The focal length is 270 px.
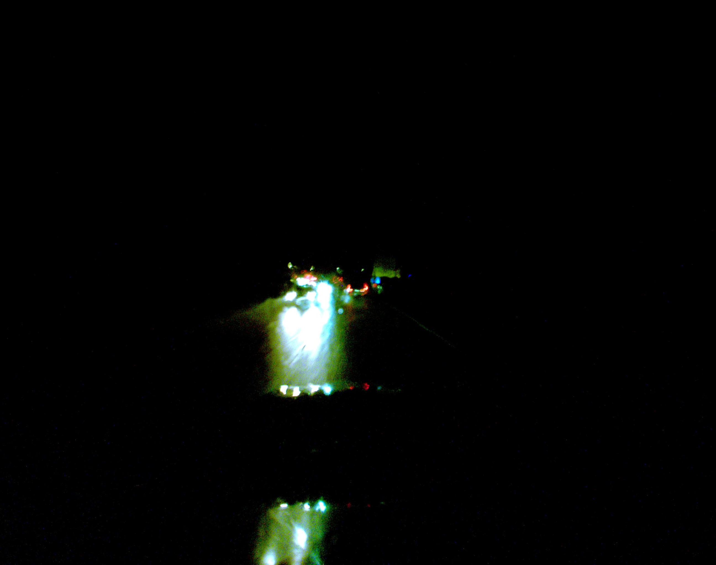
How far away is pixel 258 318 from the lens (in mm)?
11721

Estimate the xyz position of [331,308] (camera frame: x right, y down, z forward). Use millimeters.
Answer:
(-1764, 1558, 15195)

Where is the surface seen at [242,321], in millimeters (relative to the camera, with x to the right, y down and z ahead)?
(-4825, 1623, 10761)

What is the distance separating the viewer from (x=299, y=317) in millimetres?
11819

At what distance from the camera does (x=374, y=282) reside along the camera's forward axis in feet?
134

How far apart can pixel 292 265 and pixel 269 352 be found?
83.5 feet

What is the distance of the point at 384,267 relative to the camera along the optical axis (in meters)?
40.9

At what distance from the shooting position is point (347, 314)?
1228 centimetres

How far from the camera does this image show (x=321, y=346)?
6341 mm

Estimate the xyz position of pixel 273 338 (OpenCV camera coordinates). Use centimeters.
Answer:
(-246, 156, 731)

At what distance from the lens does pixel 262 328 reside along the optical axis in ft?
30.0

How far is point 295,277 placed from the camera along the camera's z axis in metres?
30.4

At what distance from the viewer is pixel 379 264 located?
40863 mm

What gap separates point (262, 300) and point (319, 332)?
16.9 metres
